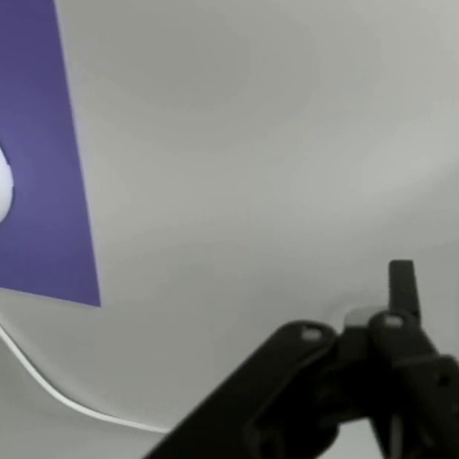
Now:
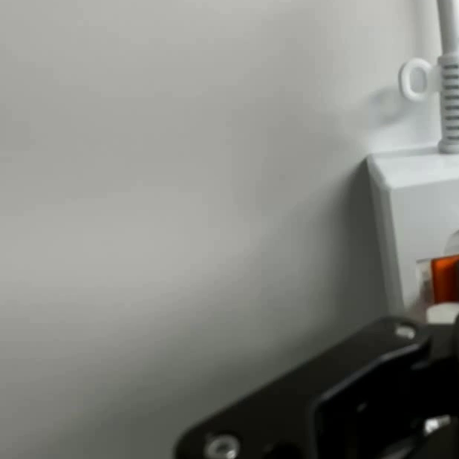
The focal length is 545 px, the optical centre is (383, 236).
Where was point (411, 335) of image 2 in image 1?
on the gripper
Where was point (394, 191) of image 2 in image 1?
out of view
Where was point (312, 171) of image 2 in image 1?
out of view
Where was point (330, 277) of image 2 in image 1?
out of view
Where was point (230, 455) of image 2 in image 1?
on the gripper
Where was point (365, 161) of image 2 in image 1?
out of view
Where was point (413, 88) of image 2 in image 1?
out of view
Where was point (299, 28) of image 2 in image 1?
out of view
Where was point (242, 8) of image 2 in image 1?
out of view
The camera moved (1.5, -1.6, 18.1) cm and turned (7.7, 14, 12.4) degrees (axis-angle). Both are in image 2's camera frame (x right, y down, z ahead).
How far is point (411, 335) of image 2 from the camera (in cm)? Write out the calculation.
In image 1: it moves with the camera, so can't triangulate
Depth ~ 12.0 cm
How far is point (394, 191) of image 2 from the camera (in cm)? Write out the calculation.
In image 1: out of view, so can't triangulate
Depth ~ 15.5 cm
